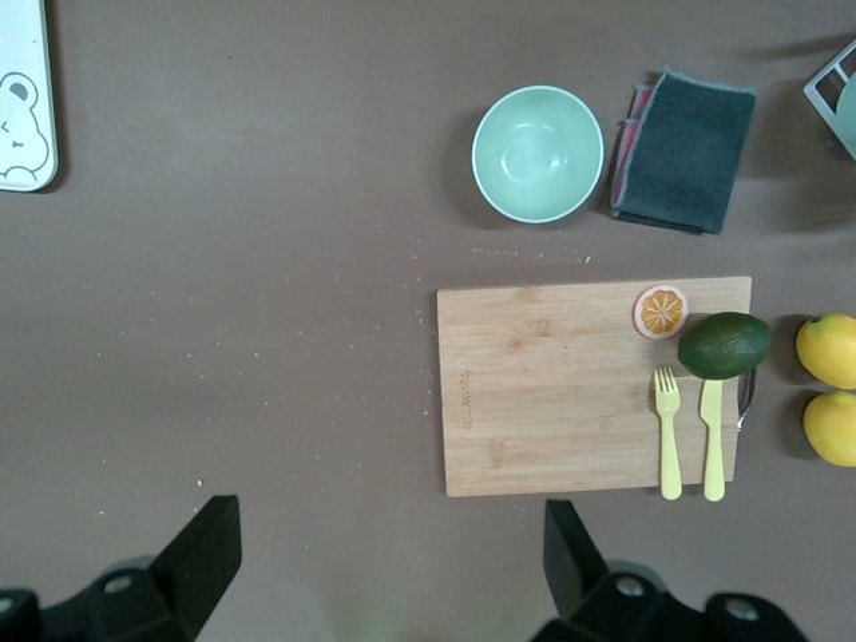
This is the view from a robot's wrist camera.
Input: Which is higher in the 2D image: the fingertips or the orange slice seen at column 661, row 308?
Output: The orange slice seen at column 661, row 308 is higher in the 2D image.
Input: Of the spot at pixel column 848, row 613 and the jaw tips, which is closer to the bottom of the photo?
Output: The spot at pixel column 848, row 613 is nearer the bottom of the photo than the jaw tips.
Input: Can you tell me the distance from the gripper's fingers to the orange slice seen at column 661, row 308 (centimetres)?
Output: Straight-line range from the fingertips to the orange slice seen at column 661, row 308: 45.0 centimetres.
